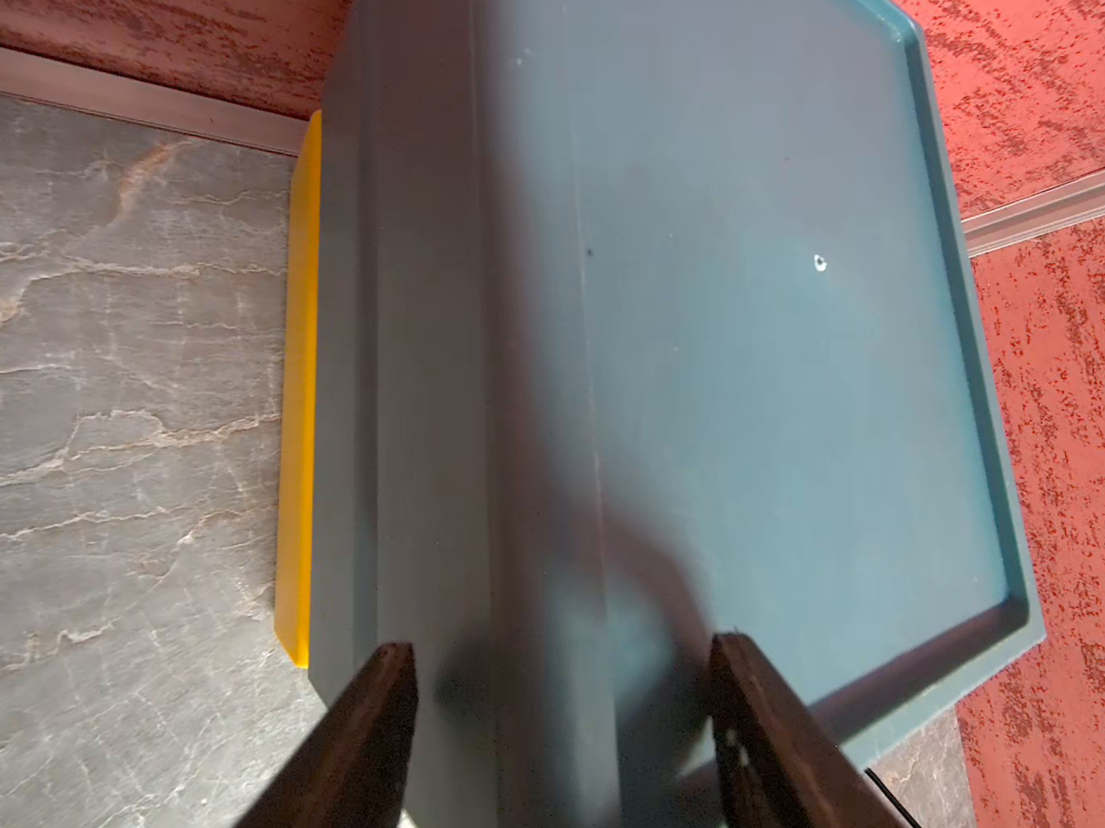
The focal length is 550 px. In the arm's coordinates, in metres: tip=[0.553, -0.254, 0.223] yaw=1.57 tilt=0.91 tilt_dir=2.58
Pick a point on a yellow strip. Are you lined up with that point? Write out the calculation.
Yellow strip: at (294, 523)
Going straight down, the gripper lands at: (563, 664)
Offset right in the picture ≈ -0.020 m
Offset up in the picture ≈ 0.021 m
Picture right, in the arm's axes = (cos(yaw), sin(yaw)) = (cos(1.57), sin(1.57)) = (0.001, 1.000)
Picture up, in the arm's axes = (-sin(yaw), cos(yaw)) = (-1.000, 0.001)
Move = offset right · picture right + offset up · picture up = -0.020 · (0.001, 1.000) + 0.021 · (-1.000, 0.001) = (-0.021, -0.020) m
New position = tip + move = (0.553, -0.254) + (-0.021, -0.020) = (0.532, -0.274) m
Distance to move = √((-0.021)² + (-0.020)²) = 0.029 m
Lined up (within 0.02 m)? 0.029 ≥ 0.02, so no
